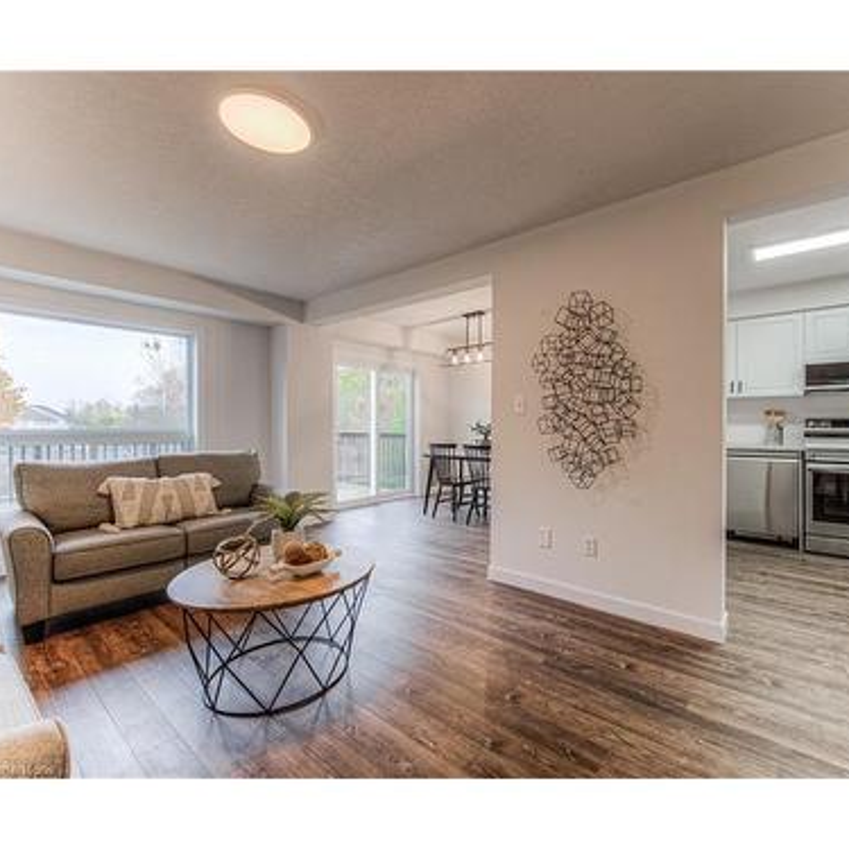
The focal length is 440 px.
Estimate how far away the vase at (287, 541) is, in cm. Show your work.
Opposite edges: (270, 538), (306, 538)
Actual size ≈ 16.9 cm
Apparent size = 306 − 270 = 36 px
Distance from the camera = focal length × actual size / apparent size = 440 × 16.9 / 36 = 206.6 cm
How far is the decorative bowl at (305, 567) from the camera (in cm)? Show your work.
Opposite edges: (276, 569), (340, 554)
Actual size ≈ 28.5 cm
Apparent size = √((340 − 276)² + (569 − 554)²) = 66 px
Distance from the camera = focal length × actual size / apparent size = 440 × 28.5 / 66 = 190.0 cm
